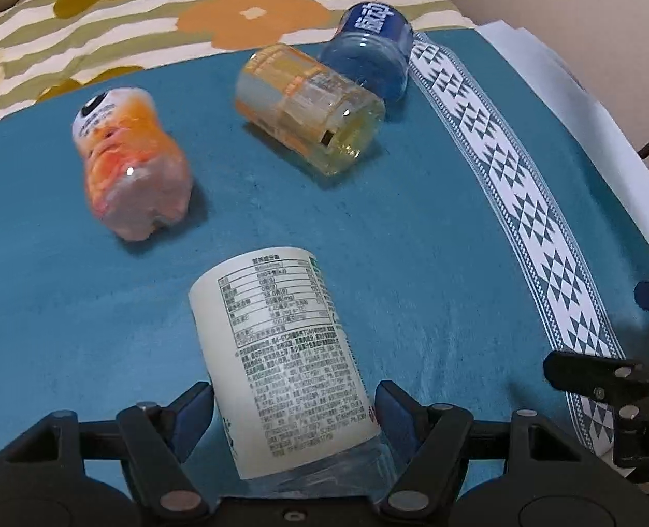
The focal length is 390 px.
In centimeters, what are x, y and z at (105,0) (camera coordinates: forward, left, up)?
(62.4, 47.5, 62.3)

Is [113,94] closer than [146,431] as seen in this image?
No

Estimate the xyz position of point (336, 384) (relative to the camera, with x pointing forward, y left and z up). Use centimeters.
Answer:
(12.8, -0.5, -4.1)

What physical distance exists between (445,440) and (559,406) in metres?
0.171

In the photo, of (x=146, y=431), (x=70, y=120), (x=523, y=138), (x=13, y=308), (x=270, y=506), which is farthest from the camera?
(x=523, y=138)

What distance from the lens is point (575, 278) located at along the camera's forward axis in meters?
0.239

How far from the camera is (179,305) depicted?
196 mm

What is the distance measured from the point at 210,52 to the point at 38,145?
42.2 cm

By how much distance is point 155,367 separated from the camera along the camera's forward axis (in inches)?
7.08

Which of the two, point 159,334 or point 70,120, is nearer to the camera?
point 159,334

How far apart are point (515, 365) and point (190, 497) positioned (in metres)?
0.203

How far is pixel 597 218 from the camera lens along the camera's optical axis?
0.267 meters

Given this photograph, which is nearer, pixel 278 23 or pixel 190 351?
pixel 190 351

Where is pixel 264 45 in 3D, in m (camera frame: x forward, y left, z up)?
(0.585, 0.094, 0.379)

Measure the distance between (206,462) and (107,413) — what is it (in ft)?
0.192

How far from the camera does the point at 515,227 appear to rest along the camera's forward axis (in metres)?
0.248

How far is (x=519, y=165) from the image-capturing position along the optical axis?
27.7 centimetres

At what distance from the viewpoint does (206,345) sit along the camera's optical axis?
0.448ft

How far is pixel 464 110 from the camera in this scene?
0.971ft

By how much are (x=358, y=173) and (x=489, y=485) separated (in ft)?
0.702

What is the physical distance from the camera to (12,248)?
19.6 centimetres

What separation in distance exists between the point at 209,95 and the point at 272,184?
104mm

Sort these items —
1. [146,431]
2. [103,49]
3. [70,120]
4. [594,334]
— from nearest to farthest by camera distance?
[146,431] < [594,334] < [70,120] < [103,49]
